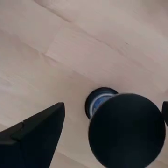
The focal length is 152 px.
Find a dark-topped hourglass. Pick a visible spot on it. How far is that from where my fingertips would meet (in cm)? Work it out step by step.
Where the fingertips would meet: at (115, 109), depth: about 10.9 cm
Dark-topped hourglass: at (126, 128), depth: about 8.6 cm
Ahead = object depth - fingertip depth = 8.6 - 10.9 = -2.3 cm
Right of the fingertips: about 0.4 cm
Down from the fingertips: about 0.7 cm
Distance = sqrt(ahead^2 + right^2 + down^2) = sqrt((-2.3)^2 + 0.4^2 + 0.7^2) = 2.4 cm
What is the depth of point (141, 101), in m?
0.089
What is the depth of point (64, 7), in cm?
17.7
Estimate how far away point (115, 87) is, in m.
0.186
